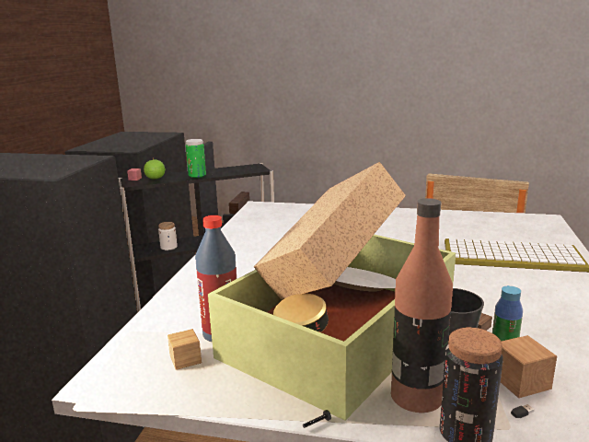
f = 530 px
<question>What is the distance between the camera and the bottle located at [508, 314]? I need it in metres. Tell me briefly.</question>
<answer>Roughly 0.86 m from the viewpoint.</answer>
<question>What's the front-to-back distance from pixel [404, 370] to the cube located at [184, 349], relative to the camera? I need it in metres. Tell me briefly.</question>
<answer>Roughly 0.11 m farther from the camera.</answer>
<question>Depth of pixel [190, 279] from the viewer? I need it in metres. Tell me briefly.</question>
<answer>About 1.18 m.</answer>
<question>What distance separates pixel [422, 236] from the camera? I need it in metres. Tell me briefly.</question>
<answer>Estimated at 0.69 m.</answer>
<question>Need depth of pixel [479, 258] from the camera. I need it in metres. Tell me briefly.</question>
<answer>Looks like 1.21 m.</answer>
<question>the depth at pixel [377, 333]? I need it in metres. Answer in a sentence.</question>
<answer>It's roughly 0.77 m from the lens.</answer>
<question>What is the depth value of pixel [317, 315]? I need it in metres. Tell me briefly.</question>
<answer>Maybe 0.82 m.</answer>
